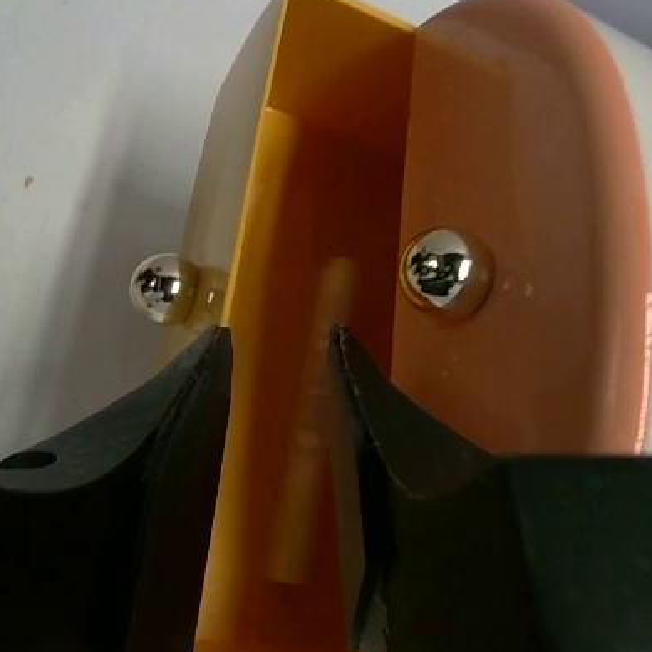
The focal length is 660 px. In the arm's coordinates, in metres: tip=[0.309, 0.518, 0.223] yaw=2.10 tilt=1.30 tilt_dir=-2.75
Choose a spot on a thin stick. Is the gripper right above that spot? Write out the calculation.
Thin stick: at (309, 445)
Where the gripper would land: (119, 442)
Gap right in the image ~ 0.052 m
Gap up in the image ~ -0.010 m
Image right, in the arm's axes = (cos(yaw), sin(yaw)) = (cos(2.10), sin(2.10)) = (-0.505, 0.863)
Image up, in the arm's axes = (-sin(yaw), cos(yaw)) = (-0.863, -0.505)
Move = gap right * image right + gap up * image up = 0.052 * (-0.505, 0.863) + (-0.010) * (-0.863, -0.505) = (-0.018, 0.050) m
Goal = tip + move = (0.309, 0.518) + (-0.018, 0.050) = (0.291, 0.568) m
Distance to move = sqrt((-0.018)**2 + 0.050**2) = 0.053 m
Lined up (within 0.02 m)? 0.053 >= 0.02, so no
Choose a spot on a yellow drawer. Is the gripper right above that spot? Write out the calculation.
Yellow drawer: at (255, 361)
Where the gripper would land: (119, 442)
Gap right in the image ~ 0.030 m
Gap up in the image ~ 0.020 m
Image right, in the arm's axes = (cos(yaw), sin(yaw)) = (cos(2.10), sin(2.10)) = (-0.505, 0.863)
Image up, in the arm's axes = (-sin(yaw), cos(yaw)) = (-0.863, -0.505)
Move = gap right * image right + gap up * image up = 0.030 * (-0.505, 0.863) + 0.020 * (-0.863, -0.505) = (-0.032, 0.016) m
Goal = tip + move = (0.309, 0.518) + (-0.032, 0.016) = (0.277, 0.534) m
Distance to move = sqrt((-0.032)**2 + 0.016**2) = 0.036 m
Lined up (within 0.02 m)? 0.036 >= 0.02, so no
